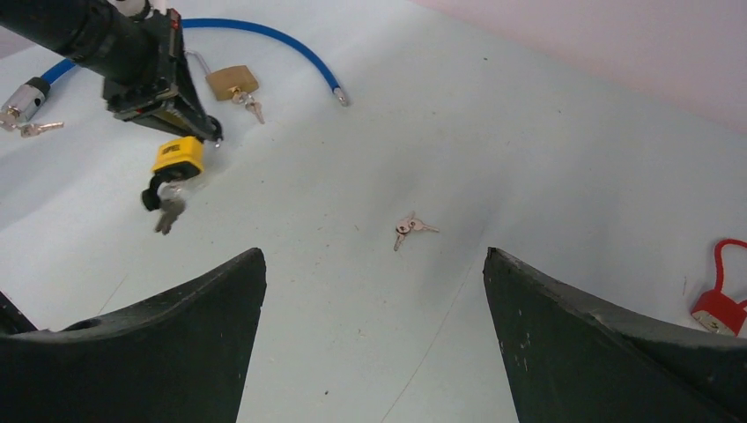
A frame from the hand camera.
Question: What's the distance between the gripper's fingertips and the red lock?
Answer: 15.0 inches

